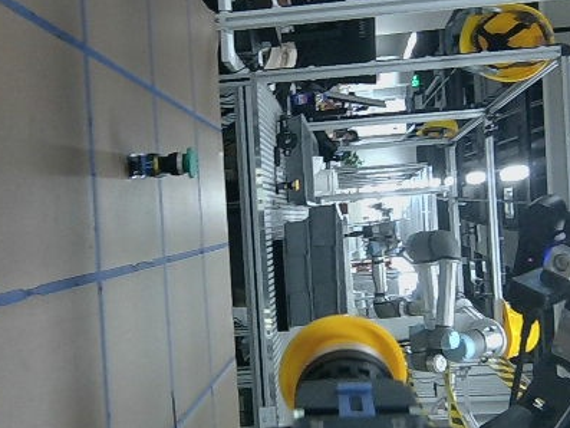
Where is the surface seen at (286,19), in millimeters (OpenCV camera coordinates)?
(3, -400, 1381)

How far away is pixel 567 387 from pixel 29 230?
432 mm

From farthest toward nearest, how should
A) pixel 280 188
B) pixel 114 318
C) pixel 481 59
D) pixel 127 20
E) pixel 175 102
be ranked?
1. pixel 280 188
2. pixel 481 59
3. pixel 175 102
4. pixel 127 20
5. pixel 114 318

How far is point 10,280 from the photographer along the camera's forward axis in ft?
1.747

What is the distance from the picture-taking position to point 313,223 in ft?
6.996

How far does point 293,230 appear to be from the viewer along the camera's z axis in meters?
2.136

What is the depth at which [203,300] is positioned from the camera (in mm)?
1166

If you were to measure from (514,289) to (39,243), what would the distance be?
1.314 ft

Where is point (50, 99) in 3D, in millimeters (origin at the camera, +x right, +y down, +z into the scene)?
(-217, -106, 628)

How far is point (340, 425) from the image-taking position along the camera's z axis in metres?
0.140

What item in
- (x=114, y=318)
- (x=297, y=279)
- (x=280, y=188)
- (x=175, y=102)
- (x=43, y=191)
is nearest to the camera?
(x=43, y=191)

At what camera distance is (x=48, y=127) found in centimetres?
61.7

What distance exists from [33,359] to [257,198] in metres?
1.460

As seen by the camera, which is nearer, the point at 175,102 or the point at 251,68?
the point at 175,102

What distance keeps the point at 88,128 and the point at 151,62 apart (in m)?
0.280

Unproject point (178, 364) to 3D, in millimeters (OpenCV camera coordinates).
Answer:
(-157, 222, 984)

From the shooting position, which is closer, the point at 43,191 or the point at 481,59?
the point at 43,191

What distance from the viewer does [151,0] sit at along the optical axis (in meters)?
0.987

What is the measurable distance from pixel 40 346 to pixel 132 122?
0.365m

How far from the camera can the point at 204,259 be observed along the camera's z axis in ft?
3.937

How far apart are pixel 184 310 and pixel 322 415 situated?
91.7cm

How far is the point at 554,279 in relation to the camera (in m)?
0.363

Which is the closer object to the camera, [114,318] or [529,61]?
[114,318]
